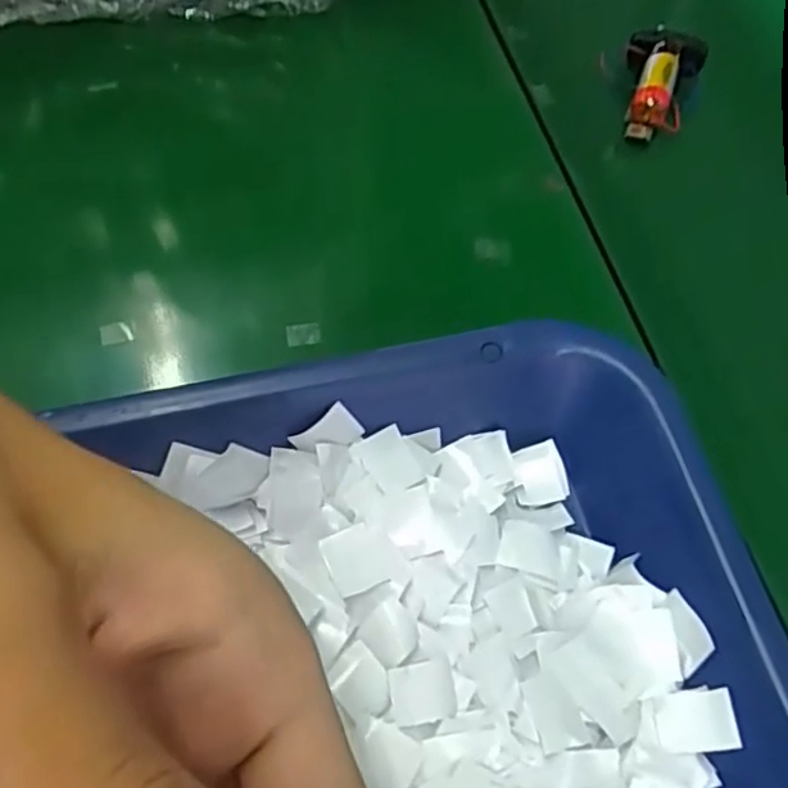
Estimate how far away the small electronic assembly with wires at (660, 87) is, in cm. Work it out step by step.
Edge pixels: (674, 31), (636, 142)
True span ≈ 5.1 cm
Apparent span = √((674 - 636)² + (142 - 31)²) = 117 px
Focal length ≈ 750 px
Depth = focal length × true span / apparent span = 750 × 5.1 / 117 = 32.7 cm
